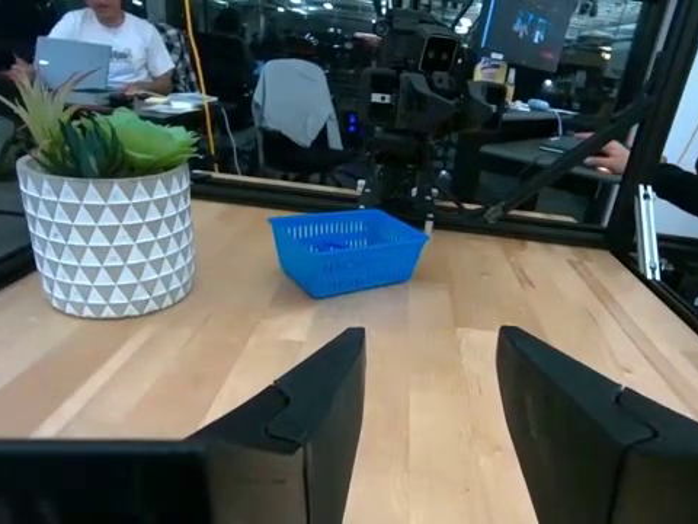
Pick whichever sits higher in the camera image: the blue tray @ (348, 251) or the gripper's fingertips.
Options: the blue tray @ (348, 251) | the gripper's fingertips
the blue tray @ (348, 251)
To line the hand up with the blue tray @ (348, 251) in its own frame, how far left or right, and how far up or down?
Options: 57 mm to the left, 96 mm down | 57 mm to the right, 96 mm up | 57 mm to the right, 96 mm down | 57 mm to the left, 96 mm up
57 mm to the left, 96 mm down
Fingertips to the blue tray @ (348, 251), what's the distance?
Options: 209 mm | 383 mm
383 mm
